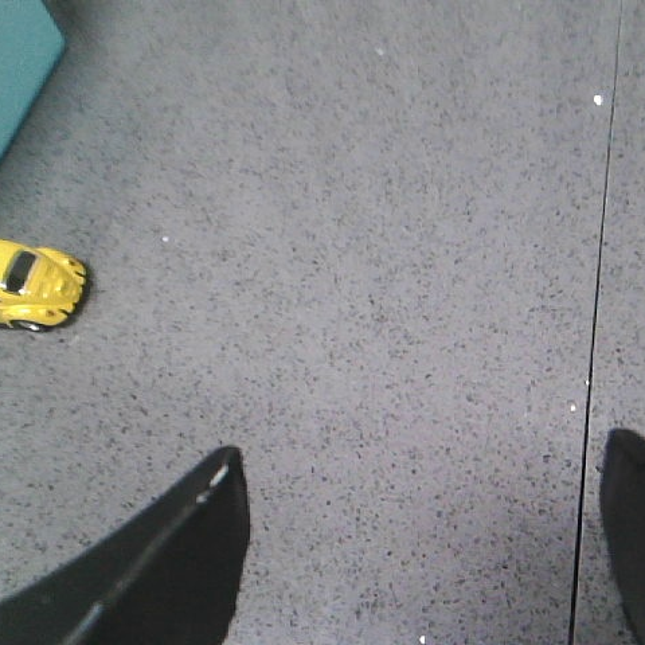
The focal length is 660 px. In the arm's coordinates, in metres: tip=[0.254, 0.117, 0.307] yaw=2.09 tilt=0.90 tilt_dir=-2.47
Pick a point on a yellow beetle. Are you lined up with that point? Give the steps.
Yellow beetle: at (38, 282)
Spot straight below the gripper: (523, 607)
Gap right in the picture ≈ -0.246 m
Gap up in the picture ≈ 0.168 m
Picture right, in the arm's axes = (cos(yaw), sin(yaw)) = (cos(2.09), sin(2.09)) = (-0.496, 0.868)
Picture up, in the arm's axes = (-sin(yaw), cos(yaw)) = (-0.868, -0.496)
Move = gap right · picture right + gap up · picture up = -0.246 · (-0.496, 0.868) + 0.168 · (-0.868, -0.496) = (-0.024, -0.297) m
Target = tip + move = (0.254, 0.117) + (-0.024, -0.297) = (0.230, -0.180) m
Length of the move = √((-0.024)² + (-0.297)²) = 0.298 m
Lined up (within 0.02 m)? 0.298 ≥ 0.02, so no
